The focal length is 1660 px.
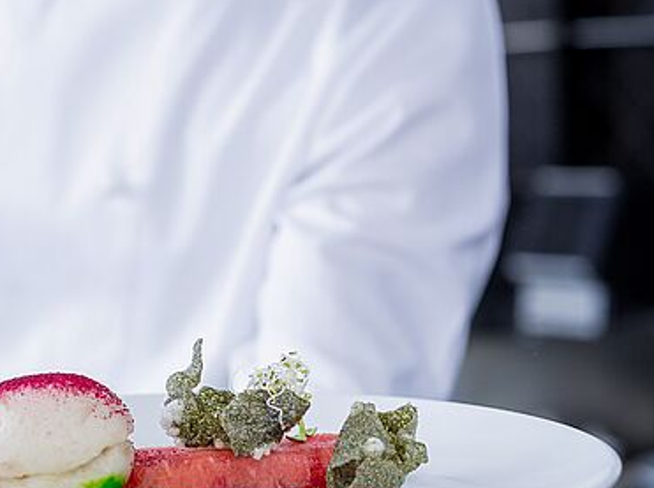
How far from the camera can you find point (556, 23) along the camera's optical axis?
176 cm

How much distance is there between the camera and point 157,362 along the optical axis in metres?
0.86

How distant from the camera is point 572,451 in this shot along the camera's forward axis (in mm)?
589

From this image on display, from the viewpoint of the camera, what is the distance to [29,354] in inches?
34.7

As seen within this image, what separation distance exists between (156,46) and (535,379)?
735 mm

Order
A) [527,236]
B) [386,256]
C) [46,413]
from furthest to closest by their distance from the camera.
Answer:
[527,236] → [386,256] → [46,413]

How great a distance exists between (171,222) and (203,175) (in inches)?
1.2

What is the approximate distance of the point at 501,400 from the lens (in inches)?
60.4

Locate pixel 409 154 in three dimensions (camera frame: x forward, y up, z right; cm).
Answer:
(85, 5, 4)

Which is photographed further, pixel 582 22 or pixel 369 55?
pixel 582 22

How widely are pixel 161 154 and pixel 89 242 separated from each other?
0.20 feet

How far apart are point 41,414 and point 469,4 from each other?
1.33 ft

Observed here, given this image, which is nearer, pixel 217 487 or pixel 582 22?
pixel 217 487

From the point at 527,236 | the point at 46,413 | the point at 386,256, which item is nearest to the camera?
the point at 46,413

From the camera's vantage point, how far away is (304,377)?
0.66m

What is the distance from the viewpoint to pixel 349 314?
2.64 ft

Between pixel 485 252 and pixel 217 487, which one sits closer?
pixel 217 487

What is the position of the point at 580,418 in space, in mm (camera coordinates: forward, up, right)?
(1562, -163, 236)

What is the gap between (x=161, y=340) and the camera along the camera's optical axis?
868mm

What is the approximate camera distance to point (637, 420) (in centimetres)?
159

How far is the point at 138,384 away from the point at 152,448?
217 mm

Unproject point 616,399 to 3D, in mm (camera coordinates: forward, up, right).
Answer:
(1581, -146, 271)

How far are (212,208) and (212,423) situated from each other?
0.26 metres
